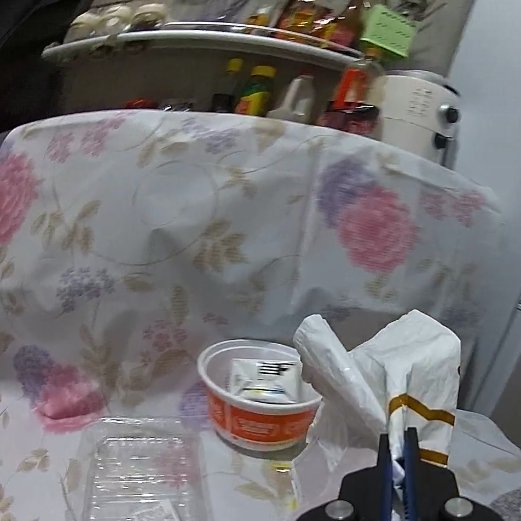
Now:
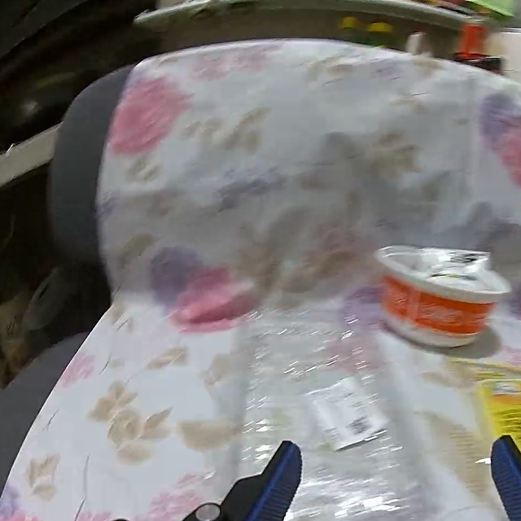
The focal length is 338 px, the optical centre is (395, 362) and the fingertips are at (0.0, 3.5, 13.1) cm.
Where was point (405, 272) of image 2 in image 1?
[215, 388]
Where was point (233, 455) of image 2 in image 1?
out of view
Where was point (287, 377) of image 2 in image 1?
[123, 492]
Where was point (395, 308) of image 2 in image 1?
[215, 417]
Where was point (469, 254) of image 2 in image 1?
[281, 362]
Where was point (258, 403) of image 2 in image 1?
out of view
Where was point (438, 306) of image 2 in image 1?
[249, 420]
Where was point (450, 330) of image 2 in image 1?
[266, 440]
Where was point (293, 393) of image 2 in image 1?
[127, 510]
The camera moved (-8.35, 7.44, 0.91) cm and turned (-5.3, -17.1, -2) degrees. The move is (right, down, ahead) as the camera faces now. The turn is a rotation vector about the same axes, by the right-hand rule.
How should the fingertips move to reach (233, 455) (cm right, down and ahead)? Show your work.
In image 1: out of view, so can't triangulate
Depth ≈ 20.4 cm
Right of the camera ≈ -11.0 cm
Down from the camera ≈ 6.3 cm
Offset = (right, down, depth) − fingertips = (-11.0, 6.3, 20.4) − (0.0, 3.5, 13.1) = (-11.0, 2.8, 7.3) cm
Between the fingers? no
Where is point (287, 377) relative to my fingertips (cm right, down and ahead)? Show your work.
In image 1: (123, 492)
Lens distortion: too large to triangulate
Depth ≈ 27.9 cm
Right of the camera ≈ -9.2 cm
Down from the camera ≈ 1.2 cm
Offset = (right, down, depth) − fingertips = (-9.2, 1.2, 27.9) − (0.0, 3.5, 13.1) = (-9.2, -2.3, 14.8) cm
Between the fingers? no
